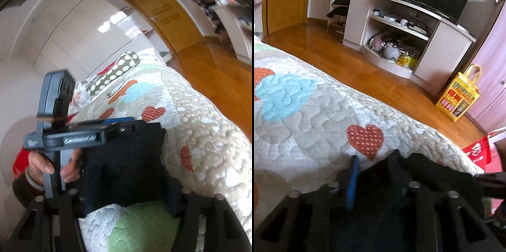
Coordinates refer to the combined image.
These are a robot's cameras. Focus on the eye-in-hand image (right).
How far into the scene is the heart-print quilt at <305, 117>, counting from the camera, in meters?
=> 0.127
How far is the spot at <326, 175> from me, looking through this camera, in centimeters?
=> 10.3
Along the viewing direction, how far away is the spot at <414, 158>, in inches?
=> 5.2
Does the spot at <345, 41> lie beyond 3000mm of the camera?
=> No
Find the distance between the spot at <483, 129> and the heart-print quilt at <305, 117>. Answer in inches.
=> 59.8
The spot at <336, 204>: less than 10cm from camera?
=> Yes
